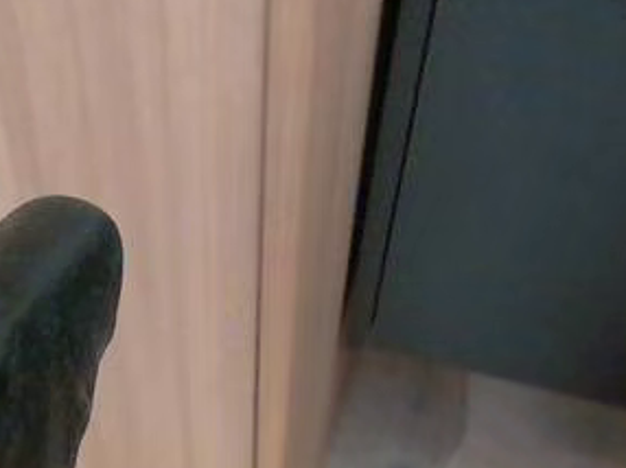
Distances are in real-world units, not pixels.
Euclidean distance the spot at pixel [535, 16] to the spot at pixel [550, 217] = 0.14 m
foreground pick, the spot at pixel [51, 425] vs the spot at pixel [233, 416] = the spot at pixel [51, 425]
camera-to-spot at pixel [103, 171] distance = 0.35 m
